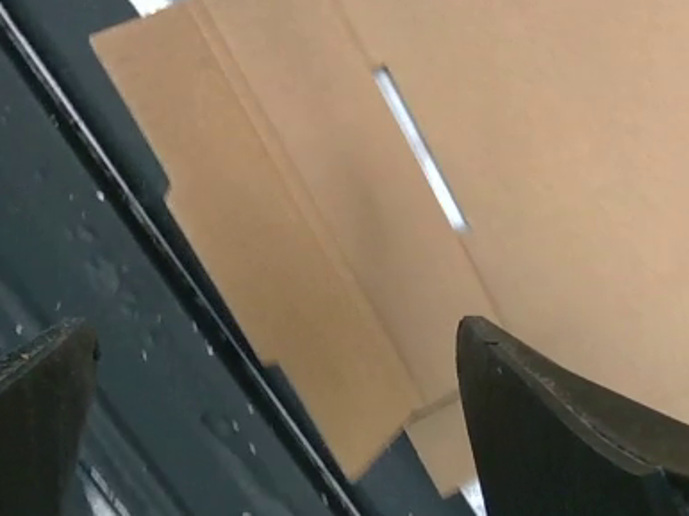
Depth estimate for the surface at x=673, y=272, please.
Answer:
Around 198 mm
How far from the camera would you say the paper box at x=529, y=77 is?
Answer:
Around 187 mm
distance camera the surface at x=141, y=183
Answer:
Around 204 mm
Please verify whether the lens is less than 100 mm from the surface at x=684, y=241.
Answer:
No
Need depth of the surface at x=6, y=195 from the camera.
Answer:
Around 203 mm
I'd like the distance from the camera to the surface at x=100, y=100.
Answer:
Around 198 mm
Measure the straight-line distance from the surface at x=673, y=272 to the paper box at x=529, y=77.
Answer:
Around 67 mm
